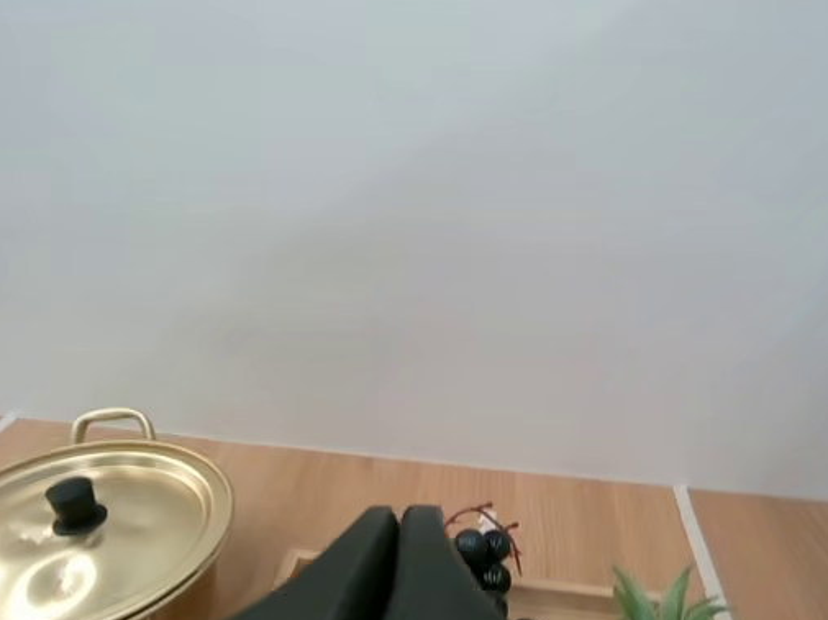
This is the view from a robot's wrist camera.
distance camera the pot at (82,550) 0.344m.
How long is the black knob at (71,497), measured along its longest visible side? About 0.032m.
